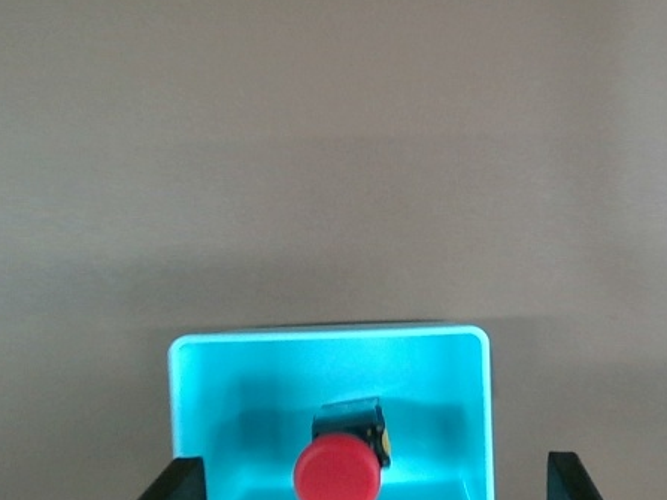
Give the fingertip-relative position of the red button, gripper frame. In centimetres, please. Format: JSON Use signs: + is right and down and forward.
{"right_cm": -2, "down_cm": 4, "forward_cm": 8}

